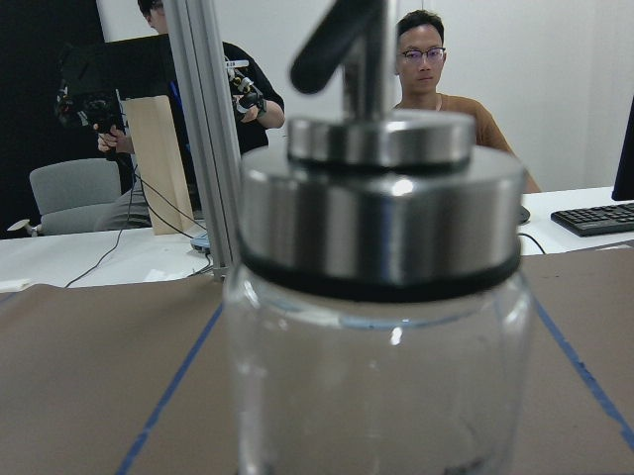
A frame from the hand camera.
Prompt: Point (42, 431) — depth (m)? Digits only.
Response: 0.422

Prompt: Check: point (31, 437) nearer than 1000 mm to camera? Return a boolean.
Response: True

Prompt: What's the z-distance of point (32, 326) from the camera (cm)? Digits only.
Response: 63.7

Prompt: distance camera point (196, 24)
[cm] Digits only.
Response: 58.6

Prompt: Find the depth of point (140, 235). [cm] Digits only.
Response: 138.0

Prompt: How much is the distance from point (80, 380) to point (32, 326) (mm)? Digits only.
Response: 202

